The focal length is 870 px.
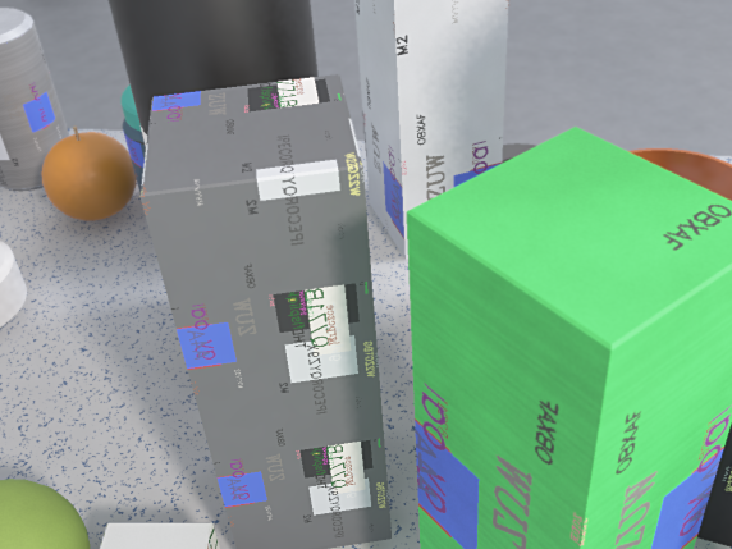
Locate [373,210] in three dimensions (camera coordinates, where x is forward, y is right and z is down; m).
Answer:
(0.614, 0.005, -0.045)

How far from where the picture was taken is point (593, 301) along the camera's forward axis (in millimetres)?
202

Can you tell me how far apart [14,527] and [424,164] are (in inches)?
11.91

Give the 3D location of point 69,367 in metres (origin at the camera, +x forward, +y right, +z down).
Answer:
(0.509, -0.174, 0.055)

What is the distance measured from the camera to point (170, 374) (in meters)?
0.499

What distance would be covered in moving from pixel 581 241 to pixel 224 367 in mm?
155

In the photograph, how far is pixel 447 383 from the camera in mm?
259

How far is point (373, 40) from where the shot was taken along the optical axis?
0.510m

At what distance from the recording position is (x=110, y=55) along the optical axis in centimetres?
260.3

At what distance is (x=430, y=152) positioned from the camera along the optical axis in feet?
1.716

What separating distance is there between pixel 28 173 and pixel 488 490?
1.647 feet

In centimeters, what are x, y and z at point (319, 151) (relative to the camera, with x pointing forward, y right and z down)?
(28.5, -1.5, -4.0)

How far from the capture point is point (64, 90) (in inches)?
96.14

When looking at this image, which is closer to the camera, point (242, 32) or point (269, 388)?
point (269, 388)

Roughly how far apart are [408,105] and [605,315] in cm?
32.0

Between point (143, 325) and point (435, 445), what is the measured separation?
0.297 meters

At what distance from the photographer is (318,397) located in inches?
13.35

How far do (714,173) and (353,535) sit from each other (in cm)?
35.8

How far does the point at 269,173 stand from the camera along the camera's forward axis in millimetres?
276
